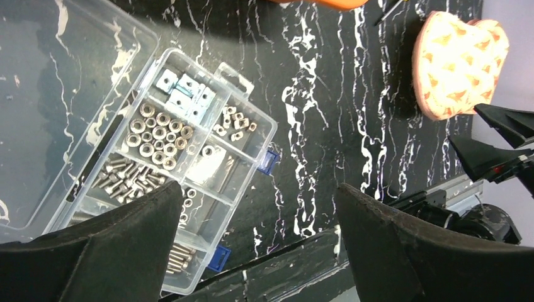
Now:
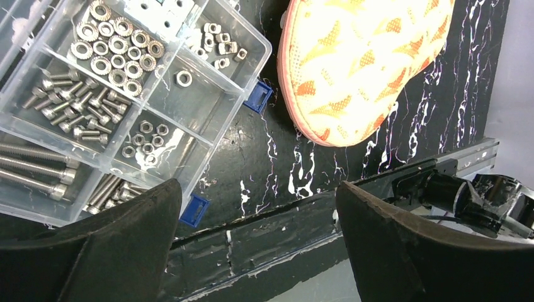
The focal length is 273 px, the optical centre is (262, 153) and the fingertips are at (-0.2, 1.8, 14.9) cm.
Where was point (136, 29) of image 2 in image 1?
[173, 119]
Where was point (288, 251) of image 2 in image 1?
[296, 285]
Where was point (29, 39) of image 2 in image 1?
[96, 136]
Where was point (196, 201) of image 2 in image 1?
[220, 250]
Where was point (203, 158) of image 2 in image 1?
[224, 213]
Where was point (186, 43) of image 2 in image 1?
[209, 125]
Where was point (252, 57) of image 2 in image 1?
[261, 130]
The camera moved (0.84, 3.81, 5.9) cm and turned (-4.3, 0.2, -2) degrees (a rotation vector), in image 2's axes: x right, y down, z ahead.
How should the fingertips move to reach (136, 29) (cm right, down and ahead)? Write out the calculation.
In image 1: (173, 119)
Lens distortion: small
With the camera's turn undone = (173, 119) rotated by (4.3, -0.2, 2) degrees = (172, 95)
Parallax in y = 95 - 29 = 66 px
Pixels from centre = 95 - 153 = -58 px
Depth = (focal length * move down - pixels from centre * move ahead) / parallax = (273 * 3.81 - (-58) * 5.9) / 66 = (1040.13 - (-342.2)) / 66 = 1382.33 / 66 = 20.9 cm
Right of the camera: about -9.7 cm
Down from the camera: about -9.7 cm
From the fingertips = (right, down, depth) - fingertips = (-9.7, -9.7, 20.9) - (-0.2, 1.8, 14.9) = (-9.5, -11.5, 6.0) cm
Would closing now pinch that exact spot? no
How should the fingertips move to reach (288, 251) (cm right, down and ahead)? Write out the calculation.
In image 1: (296, 285)
Lens distortion: small
With the camera's turn undone = (296, 285) rotated by (4.3, -0.2, 2) degrees = (290, 262)
Parallax in y = 262 - 251 = 11 px
Pixels from centre = 262 - 153 = 109 px
Depth = (focal length * move down - pixels from centre * move ahead) / parallax = (273 * 3.81 - 109 * 5.9) / 11 = (1040.13 - 643.1) / 11 = 397.03 / 11 = 36.1 cm
Right of the camera: about 3.5 cm
Down from the camera: about 13.1 cm
From the fingertips = (right, down, depth) - fingertips = (3.5, 13.1, 36.1) - (-0.2, 1.8, 14.9) = (3.7, 11.3, 21.2) cm
Would closing now pinch that exact spot? no
